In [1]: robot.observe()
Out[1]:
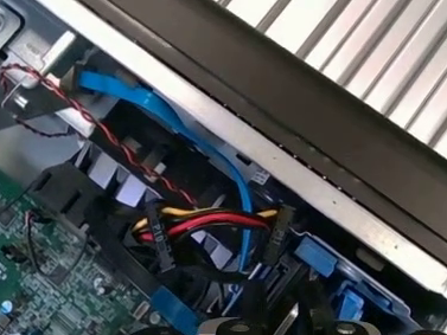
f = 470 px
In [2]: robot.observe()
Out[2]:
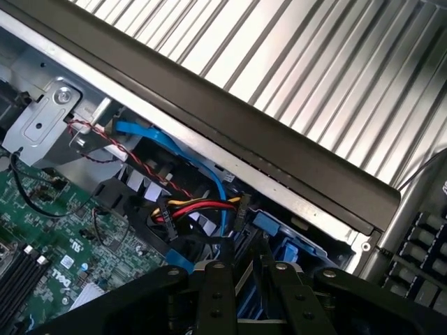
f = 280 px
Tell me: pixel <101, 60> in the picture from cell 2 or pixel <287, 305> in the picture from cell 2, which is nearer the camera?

pixel <287, 305> in the picture from cell 2

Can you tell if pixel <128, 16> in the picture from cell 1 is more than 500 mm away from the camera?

No.

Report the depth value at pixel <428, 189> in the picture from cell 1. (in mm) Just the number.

171

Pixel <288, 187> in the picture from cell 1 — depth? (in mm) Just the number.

178

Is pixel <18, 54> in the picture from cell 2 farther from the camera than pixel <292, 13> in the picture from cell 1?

No.

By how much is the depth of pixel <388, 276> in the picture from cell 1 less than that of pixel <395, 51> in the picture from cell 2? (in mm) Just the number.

196

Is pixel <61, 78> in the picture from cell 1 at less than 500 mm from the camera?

Yes.

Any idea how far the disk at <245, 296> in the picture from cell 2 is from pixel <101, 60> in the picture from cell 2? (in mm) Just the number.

202

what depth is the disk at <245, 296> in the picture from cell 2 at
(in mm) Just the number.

205

